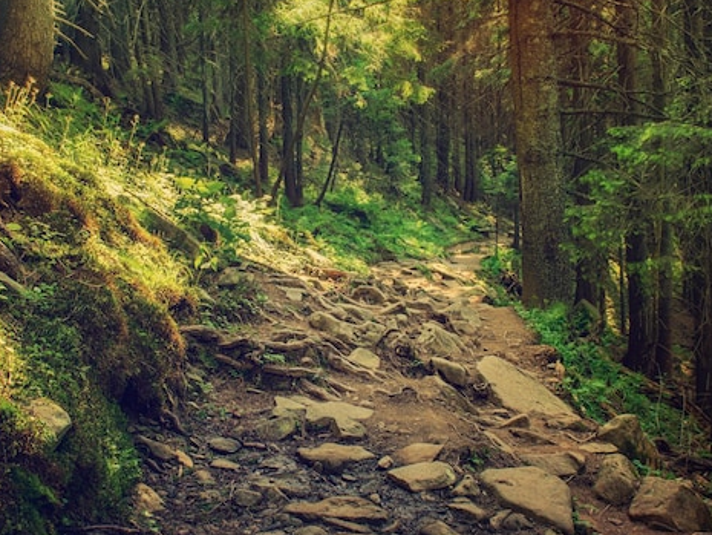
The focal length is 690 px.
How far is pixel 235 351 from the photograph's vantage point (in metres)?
6.96

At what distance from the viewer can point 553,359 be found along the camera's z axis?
9.56 m

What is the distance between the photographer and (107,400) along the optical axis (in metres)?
4.98

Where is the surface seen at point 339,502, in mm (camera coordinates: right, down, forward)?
(-119, 1610, 4766)

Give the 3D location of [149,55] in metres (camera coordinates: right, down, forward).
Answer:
(-4.98, -5.10, 16.15)

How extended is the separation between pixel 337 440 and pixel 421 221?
845 inches

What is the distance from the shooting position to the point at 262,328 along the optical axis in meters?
7.84

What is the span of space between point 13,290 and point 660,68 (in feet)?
34.0

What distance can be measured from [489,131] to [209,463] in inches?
692

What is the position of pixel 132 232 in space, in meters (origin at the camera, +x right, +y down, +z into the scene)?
(-2.50, -0.39, 7.51)

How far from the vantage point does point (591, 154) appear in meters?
13.0

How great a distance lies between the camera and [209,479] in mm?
4903

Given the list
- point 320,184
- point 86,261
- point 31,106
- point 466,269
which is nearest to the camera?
point 86,261

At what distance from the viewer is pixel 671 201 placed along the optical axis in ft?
27.9

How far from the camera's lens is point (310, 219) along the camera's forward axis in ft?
60.9

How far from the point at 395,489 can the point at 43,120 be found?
6777mm

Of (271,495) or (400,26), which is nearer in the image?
(271,495)

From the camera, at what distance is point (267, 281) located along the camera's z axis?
968cm

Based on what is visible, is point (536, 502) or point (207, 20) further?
point (207, 20)

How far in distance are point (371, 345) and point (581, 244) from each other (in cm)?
517

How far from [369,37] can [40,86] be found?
9100 mm

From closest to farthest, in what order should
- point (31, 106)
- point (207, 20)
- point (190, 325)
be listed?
point (190, 325), point (31, 106), point (207, 20)
